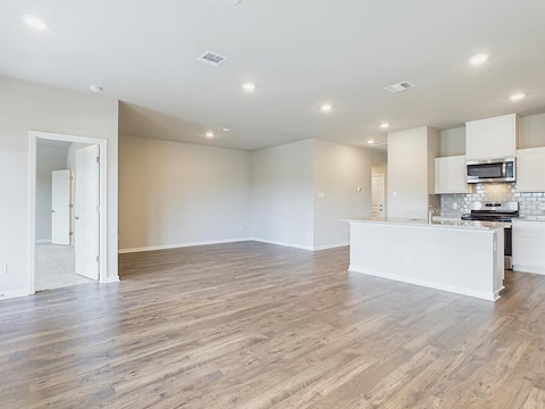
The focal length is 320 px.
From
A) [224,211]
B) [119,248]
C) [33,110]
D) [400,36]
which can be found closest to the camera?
[400,36]

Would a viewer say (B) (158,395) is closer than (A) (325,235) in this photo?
Yes

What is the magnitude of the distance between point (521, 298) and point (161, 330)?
4.14 meters

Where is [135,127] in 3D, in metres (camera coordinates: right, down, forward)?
(-2.80, -1.57, 6.42)

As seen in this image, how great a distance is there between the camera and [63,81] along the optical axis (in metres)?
3.90

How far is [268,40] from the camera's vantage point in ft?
9.69

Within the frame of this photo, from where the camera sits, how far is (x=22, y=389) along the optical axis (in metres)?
1.99

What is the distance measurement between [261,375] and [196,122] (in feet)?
16.1

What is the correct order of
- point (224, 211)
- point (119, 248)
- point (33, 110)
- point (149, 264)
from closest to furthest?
point (33, 110) → point (149, 264) → point (119, 248) → point (224, 211)

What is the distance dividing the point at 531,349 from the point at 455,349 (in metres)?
0.60

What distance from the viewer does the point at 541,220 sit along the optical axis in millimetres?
5113

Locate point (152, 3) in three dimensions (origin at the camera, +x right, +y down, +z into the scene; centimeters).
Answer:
(-92, -154, 241)

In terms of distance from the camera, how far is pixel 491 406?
1.85 metres

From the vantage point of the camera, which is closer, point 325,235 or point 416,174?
point 416,174

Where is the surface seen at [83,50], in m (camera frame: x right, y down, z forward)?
(-1.89, -1.54, 3.14)

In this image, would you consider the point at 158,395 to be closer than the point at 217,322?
Yes

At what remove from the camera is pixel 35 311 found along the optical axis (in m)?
3.36

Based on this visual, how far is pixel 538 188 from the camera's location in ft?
16.9

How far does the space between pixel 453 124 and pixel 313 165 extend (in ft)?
9.61

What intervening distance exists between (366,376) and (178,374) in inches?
50.3

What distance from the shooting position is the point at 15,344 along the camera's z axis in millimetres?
2593

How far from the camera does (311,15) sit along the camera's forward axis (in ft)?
8.44

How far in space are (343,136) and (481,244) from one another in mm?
4117
